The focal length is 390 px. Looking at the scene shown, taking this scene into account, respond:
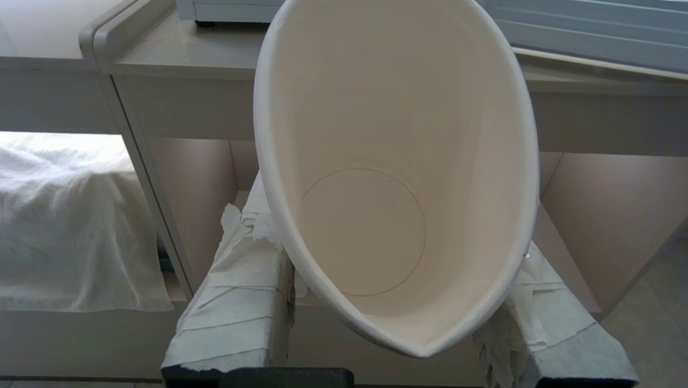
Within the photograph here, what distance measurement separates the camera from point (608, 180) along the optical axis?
797 mm

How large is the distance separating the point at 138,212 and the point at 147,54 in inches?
15.31

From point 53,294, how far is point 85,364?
11.97 inches

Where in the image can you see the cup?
(393, 135)

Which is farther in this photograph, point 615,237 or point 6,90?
point 615,237

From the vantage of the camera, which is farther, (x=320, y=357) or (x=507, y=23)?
(x=320, y=357)

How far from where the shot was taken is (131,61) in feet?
1.469

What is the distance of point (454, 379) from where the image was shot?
1.008m

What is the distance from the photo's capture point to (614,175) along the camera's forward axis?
78.2 cm

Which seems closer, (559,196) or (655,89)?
(655,89)

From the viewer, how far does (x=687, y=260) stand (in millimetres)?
1480

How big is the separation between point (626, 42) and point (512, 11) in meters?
0.128

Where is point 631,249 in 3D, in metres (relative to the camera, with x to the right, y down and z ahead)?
(0.544, 0.104, 0.732)

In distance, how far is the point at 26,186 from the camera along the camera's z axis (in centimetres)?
74.2

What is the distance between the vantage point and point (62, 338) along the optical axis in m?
0.866

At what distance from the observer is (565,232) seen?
93.9cm

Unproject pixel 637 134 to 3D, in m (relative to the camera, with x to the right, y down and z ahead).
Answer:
(0.388, -0.079, 0.517)

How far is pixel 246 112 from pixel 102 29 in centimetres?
18.1
